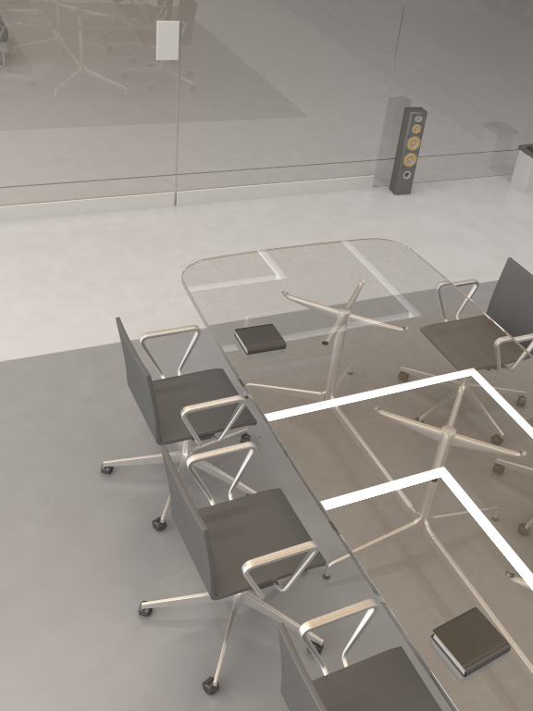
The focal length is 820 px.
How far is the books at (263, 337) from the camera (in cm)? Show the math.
Edge pixels: (237, 342), (281, 335)
Actual size ≈ 19.3 cm
Size in pixels = sqrt((281 - 237)^2 + (342 - 335)^2) = 45 px
Distance from the camera = focal length * actual size / size in pixels = 820 * 19.3 / 45 = 351.7 cm
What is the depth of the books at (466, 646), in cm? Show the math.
Edge pixels: (445, 654), (494, 625)
Actual size ≈ 16.9 cm
Size in pixels = sqrt((494 - 445)^2 + (654 - 625)^2) = 57 px
Distance from the camera = focal length * actual size / size in pixels = 820 * 16.9 / 57 = 243.1 cm
